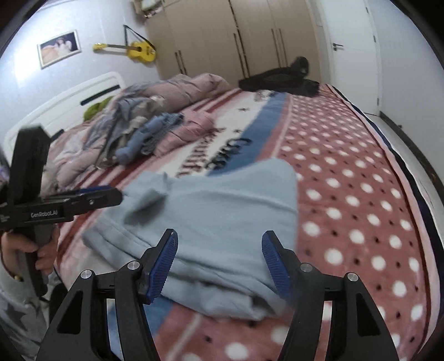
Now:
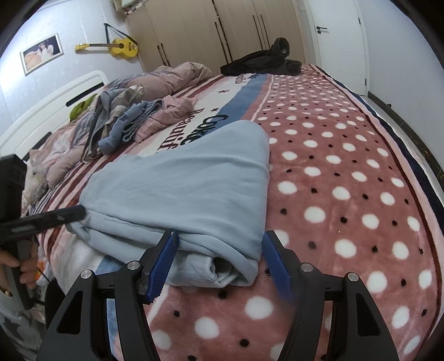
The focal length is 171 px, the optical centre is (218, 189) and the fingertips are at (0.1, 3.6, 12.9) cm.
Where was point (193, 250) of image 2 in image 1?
[233, 288]
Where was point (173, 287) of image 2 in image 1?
[206, 317]
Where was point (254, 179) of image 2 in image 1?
[287, 223]
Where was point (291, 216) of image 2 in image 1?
[314, 257]
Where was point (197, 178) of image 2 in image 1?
[233, 217]
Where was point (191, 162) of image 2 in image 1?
[226, 198]
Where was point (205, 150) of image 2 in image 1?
[240, 188]
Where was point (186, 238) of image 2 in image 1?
[227, 277]
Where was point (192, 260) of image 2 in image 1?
[232, 297]
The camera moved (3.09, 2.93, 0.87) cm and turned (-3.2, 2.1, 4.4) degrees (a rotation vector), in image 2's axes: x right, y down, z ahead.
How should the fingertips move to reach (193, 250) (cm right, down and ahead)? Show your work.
Match in image 1: (233, 288)
Lens distortion: too large to triangulate
Depth ≈ 11.2 cm
Right of the camera ≈ -1.7 cm
Down from the camera ≈ 4.2 cm
From the fingertips = (right, down, depth) - fingertips = (-1.7, 4.2, 11.2) - (0.1, 3.6, 12.9) = (-1.8, 0.6, -1.7) cm
Would closing now pinch that exact spot? yes
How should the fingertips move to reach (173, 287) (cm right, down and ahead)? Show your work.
Match in image 1: (206, 317)
Lens distortion: too large to triangulate
Depth ≈ 12.5 cm
Right of the camera ≈ -3.8 cm
Down from the camera ≈ 8.4 cm
From the fingertips = (right, down, depth) - fingertips = (-3.8, 8.4, 12.5) - (0.1, 3.6, 12.9) = (-3.9, 4.8, -0.4) cm
Would closing now pinch that exact spot? no
